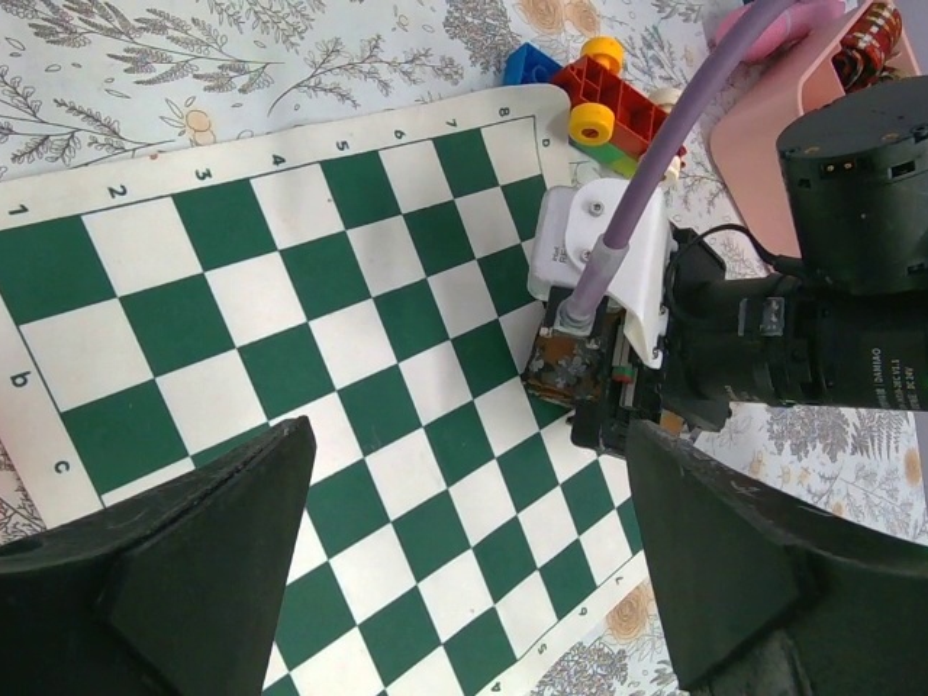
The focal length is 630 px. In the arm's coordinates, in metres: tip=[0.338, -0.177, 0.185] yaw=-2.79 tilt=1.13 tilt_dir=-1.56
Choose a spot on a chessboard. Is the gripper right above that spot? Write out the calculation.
Chessboard: pixel (202, 293)
Where the gripper would land: (258, 440)
Error right in the image ≈ -0.029 m
Error up in the image ≈ 0.065 m
Image right, in the arm's axes = (cos(yaw), sin(yaw)) = (cos(-2.79), sin(-2.79)) = (-0.939, -0.344)
Image up, in the arm's axes = (-sin(yaw), cos(yaw)) = (0.344, -0.939)
Move = error right · image right + error up · image up = -0.029 · (-0.939, -0.344) + 0.065 · (0.344, -0.939) = (0.050, -0.051) m
Goal = tip + move = (0.338, -0.177) + (0.050, -0.051) = (0.388, -0.228) m
Distance to move = √(0.050² + (-0.051)²) = 0.071 m
Lined up (within 0.02 m)? 0.071 ≥ 0.02, so no
